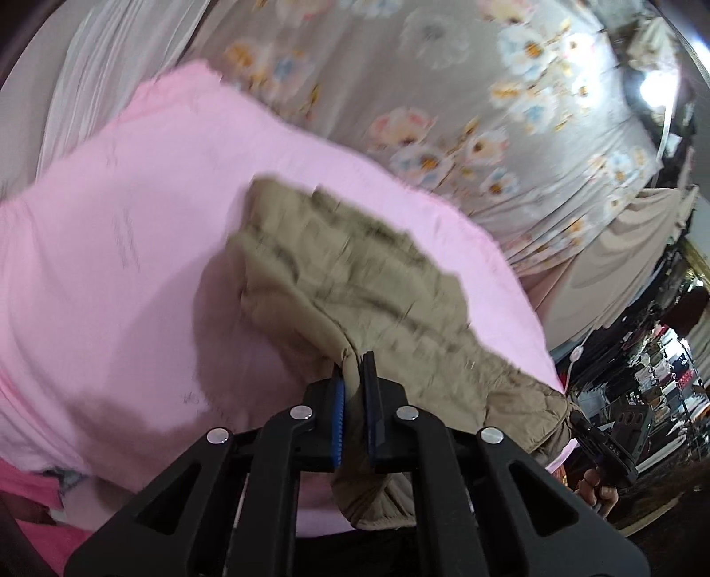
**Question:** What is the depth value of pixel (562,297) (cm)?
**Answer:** 108.5 cm

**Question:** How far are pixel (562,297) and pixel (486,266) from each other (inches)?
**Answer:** 22.2 in

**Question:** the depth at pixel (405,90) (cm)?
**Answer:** 65.4 cm

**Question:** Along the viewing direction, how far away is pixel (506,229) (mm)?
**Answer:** 1067 mm

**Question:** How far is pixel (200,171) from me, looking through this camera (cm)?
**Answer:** 39.0 cm

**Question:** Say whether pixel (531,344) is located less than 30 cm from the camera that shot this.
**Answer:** No

